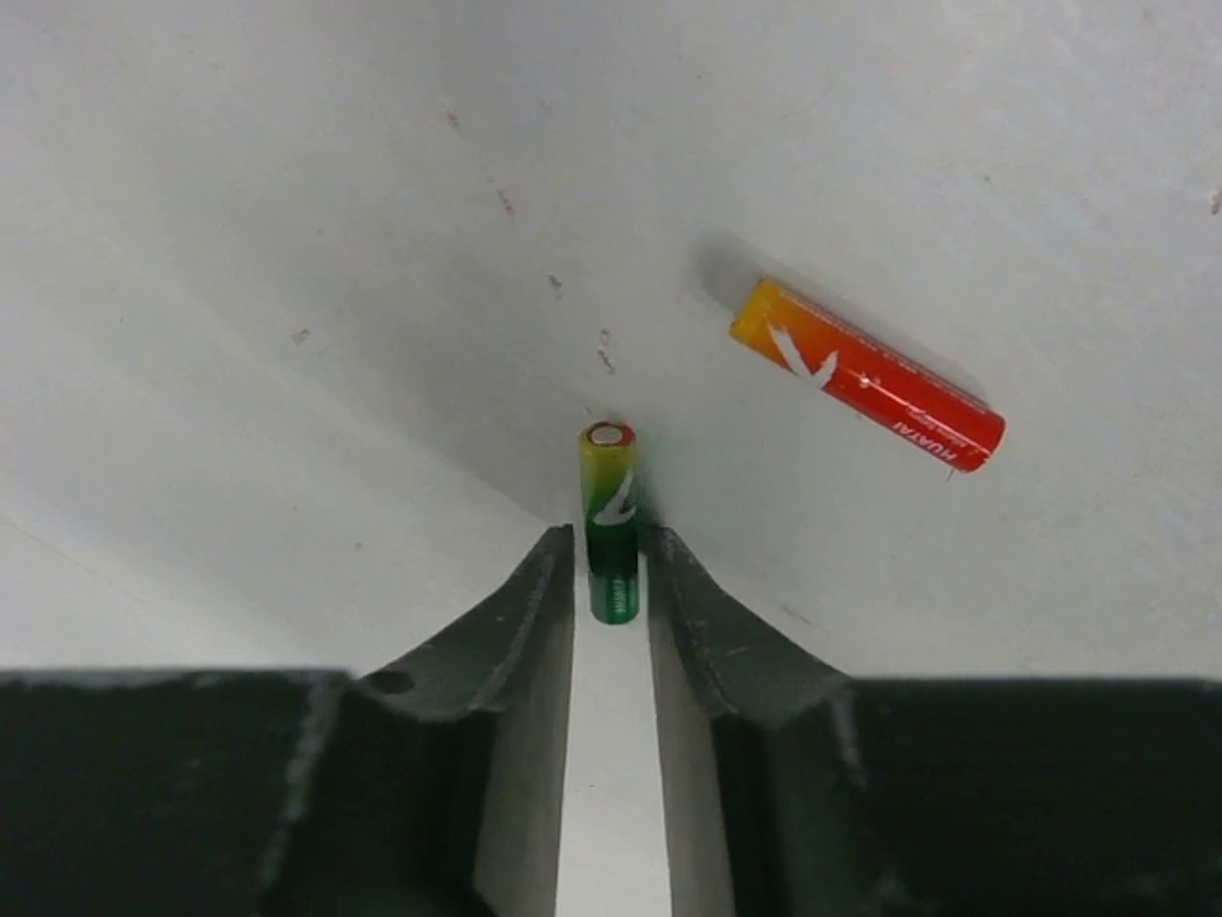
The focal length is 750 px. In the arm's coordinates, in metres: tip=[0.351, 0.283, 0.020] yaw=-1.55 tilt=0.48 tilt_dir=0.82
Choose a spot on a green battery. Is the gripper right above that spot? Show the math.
Green battery: pixel (611, 478)
Spot straight below the gripper: (613, 547)
Gap right in the picture ~ 0.000 m
Gap up in the picture ~ 0.018 m
Picture right, in the arm's axes = (cos(yaw), sin(yaw)) = (cos(-1.55), sin(-1.55)) = (0.021, -1.000)
Picture up, in the arm's axes = (-sin(yaw), cos(yaw)) = (1.000, 0.021)
Move = gap right * picture right + gap up * picture up = 0.000 * (0.021, -1.000) + 0.018 * (1.000, 0.021) = (0.018, 0.000) m
Goal = tip + move = (0.351, 0.283) + (0.018, 0.000) = (0.369, 0.283) m
Length of the move = sqrt(0.018**2 + 0.000**2) = 0.018 m
Lined up (within 0.02 m)? 0.018 < 0.02, so yes
